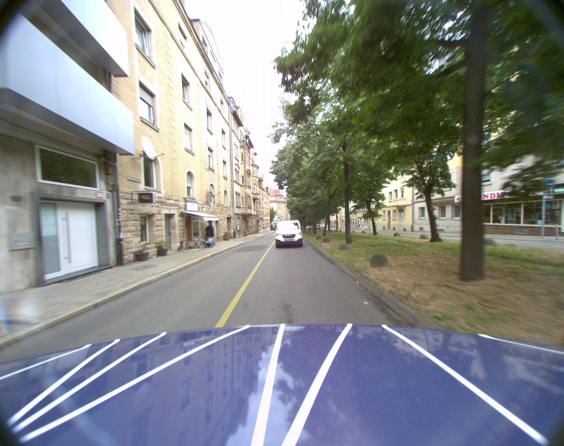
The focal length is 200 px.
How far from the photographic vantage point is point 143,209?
364 inches

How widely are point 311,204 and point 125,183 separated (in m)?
15.9

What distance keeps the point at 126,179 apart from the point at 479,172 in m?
11.0

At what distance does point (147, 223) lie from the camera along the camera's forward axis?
32.4ft

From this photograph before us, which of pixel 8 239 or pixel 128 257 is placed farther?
pixel 128 257

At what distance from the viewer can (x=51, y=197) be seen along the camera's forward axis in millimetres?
5621

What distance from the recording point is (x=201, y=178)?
1572 centimetres

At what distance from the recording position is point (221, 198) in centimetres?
2014

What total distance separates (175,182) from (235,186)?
1334 centimetres

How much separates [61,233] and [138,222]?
10.6ft

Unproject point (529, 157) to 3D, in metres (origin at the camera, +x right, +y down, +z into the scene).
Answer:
(3.25, -0.89, 2.61)

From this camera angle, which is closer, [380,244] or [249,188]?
[380,244]

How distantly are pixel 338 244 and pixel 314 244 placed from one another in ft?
5.77

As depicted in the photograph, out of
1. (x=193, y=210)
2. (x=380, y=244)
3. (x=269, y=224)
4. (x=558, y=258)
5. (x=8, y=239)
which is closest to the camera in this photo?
(x=8, y=239)

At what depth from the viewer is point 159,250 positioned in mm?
10292

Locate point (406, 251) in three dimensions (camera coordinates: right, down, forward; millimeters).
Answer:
(5226, 1110, 8370)

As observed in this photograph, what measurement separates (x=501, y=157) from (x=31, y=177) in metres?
9.89

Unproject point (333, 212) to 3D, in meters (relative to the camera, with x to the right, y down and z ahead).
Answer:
(8.53, -2.16, 33.64)

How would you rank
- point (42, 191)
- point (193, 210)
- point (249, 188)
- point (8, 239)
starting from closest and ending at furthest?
point (8, 239)
point (42, 191)
point (193, 210)
point (249, 188)

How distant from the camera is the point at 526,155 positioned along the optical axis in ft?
7.92

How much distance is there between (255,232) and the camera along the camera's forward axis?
3719cm

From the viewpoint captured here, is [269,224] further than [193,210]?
Yes

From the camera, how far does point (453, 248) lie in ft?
30.0
